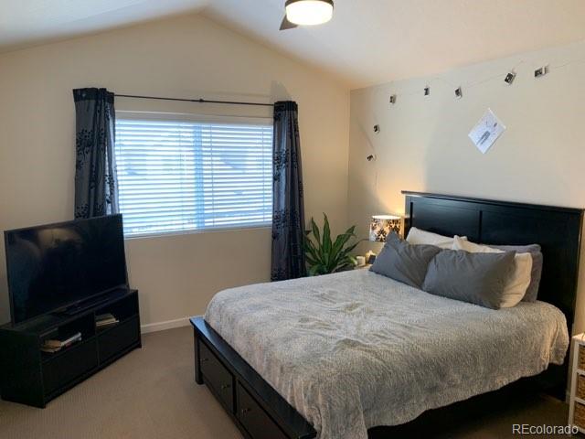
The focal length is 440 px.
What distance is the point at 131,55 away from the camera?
3.84m

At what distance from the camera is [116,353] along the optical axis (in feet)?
11.8

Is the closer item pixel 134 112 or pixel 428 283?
pixel 428 283

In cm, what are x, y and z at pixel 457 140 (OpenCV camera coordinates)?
(136, -65, 362)

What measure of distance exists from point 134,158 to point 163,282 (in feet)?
3.92

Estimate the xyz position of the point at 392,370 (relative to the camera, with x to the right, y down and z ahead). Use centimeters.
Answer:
(49, 74, 214)

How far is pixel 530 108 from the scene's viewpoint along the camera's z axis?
120 inches

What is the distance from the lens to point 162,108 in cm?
401

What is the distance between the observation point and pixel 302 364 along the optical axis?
6.97ft

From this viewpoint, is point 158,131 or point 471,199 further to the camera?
point 158,131

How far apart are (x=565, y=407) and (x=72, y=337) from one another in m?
3.40

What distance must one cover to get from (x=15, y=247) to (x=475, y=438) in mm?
3106

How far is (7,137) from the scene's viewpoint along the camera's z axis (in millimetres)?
3422

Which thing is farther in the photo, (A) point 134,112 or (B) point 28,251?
(A) point 134,112

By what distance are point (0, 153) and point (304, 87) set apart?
2.87 m

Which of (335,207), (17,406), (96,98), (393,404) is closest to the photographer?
(393,404)

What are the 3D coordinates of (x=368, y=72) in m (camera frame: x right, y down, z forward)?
(0.75, -1.44, 4.30)

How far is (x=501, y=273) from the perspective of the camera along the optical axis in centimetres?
279

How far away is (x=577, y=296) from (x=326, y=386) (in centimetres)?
190

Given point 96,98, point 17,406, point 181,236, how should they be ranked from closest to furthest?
point 17,406, point 96,98, point 181,236

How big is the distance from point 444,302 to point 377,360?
96 centimetres

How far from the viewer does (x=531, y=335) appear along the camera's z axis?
8.59 feet

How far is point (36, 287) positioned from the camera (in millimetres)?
3016
